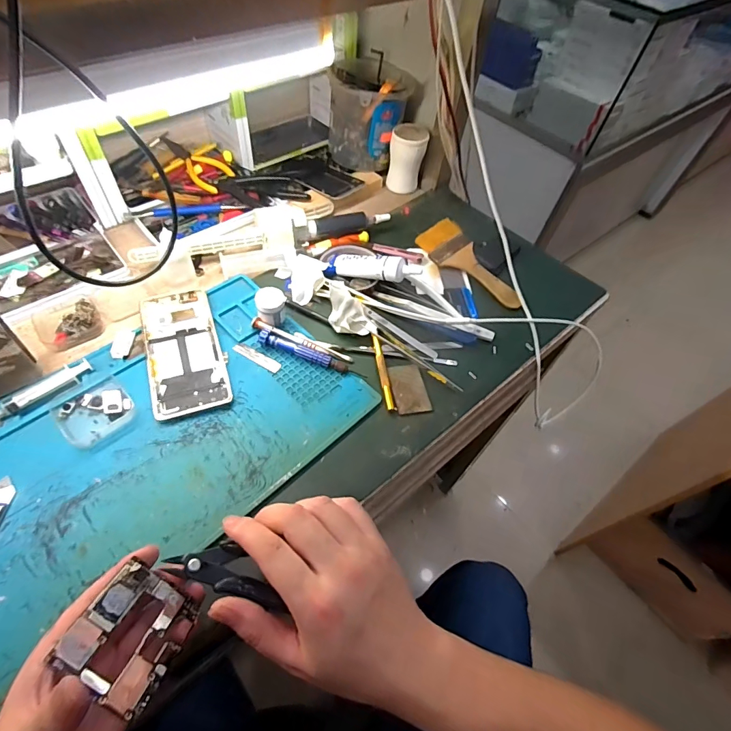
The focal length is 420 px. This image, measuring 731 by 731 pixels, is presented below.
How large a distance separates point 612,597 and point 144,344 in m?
1.19

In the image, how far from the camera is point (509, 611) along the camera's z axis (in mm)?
587

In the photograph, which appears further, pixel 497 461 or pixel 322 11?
pixel 497 461

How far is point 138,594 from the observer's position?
24.4cm

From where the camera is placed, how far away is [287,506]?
0.880 ft

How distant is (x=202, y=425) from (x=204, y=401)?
0.02m

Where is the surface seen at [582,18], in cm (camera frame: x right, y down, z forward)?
(49.2, -79.0, 99.4)

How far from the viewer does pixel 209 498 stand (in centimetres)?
36.1

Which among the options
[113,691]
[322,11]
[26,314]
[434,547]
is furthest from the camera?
[434,547]

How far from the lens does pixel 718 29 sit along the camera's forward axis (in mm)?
1423

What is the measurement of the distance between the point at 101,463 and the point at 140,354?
12.5cm

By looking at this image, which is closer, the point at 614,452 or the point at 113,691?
the point at 113,691

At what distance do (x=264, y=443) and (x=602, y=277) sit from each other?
1886 millimetres

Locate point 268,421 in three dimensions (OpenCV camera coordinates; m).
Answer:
(-0.098, 0.056, 0.414)

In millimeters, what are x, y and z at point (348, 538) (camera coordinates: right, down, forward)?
(-11, 111, 264)

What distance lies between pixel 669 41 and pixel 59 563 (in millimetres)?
1445

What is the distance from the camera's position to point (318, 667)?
0.759 ft

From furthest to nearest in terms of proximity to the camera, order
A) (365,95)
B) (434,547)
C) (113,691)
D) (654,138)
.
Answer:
(654,138), (434,547), (365,95), (113,691)

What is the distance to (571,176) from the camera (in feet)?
3.70

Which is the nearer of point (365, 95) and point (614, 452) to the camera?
point (365, 95)

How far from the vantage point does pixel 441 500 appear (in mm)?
1171

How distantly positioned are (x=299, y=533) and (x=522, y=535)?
1.08 meters

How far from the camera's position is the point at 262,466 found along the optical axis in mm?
384
